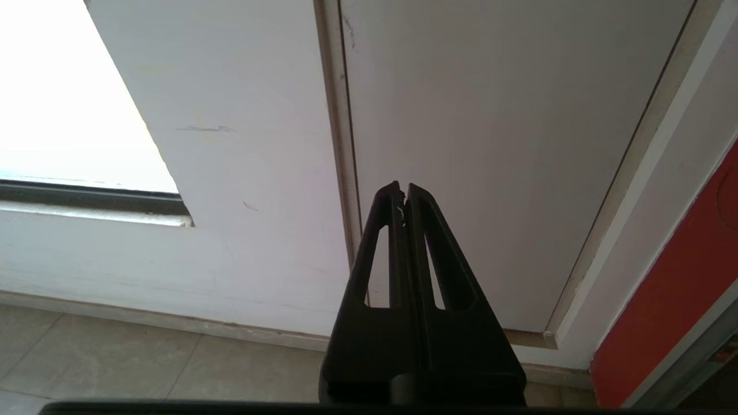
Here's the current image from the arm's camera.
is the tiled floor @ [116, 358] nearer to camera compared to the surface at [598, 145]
No
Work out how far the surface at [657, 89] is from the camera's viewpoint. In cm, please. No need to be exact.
~59 cm
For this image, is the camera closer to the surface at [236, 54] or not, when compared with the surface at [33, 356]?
Yes
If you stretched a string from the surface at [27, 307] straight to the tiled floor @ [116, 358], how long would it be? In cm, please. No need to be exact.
~50 cm
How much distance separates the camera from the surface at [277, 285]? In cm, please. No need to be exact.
~107 cm
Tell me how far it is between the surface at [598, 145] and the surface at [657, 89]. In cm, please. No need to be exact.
~12 cm
